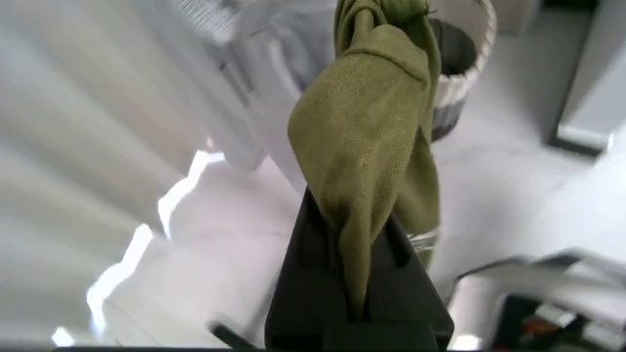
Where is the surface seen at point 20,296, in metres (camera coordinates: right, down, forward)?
(-0.903, 0.366, 0.977)

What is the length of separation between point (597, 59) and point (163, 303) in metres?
1.653

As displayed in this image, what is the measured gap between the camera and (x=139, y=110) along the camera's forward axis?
107.8cm

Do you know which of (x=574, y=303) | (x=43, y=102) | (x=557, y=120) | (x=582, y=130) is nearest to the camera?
(x=574, y=303)

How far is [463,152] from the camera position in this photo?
1190 millimetres

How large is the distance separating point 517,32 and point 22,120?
184.6 centimetres

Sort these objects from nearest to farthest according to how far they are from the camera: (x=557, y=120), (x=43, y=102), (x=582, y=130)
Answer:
(x=43, y=102), (x=582, y=130), (x=557, y=120)

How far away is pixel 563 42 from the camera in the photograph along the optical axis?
134.2 cm

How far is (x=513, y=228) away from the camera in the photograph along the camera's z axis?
1.021 m

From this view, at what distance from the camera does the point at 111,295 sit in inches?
48.16

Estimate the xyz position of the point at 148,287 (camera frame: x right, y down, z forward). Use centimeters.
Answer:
(-62.0, 41.7, 120.4)

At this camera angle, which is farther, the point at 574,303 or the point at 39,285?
the point at 39,285

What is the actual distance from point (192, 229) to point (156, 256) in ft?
0.571

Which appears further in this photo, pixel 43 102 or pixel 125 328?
pixel 125 328

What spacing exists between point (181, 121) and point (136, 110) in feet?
0.643

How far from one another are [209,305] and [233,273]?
133 millimetres

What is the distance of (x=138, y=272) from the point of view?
4.086 ft

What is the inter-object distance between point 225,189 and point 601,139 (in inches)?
52.39

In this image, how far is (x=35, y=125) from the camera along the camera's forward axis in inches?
33.24

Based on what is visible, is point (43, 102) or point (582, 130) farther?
point (582, 130)

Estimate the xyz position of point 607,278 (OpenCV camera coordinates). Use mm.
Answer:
(669, 224, 712)

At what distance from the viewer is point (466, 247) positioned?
1.025 meters

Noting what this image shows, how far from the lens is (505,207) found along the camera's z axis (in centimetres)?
105.9
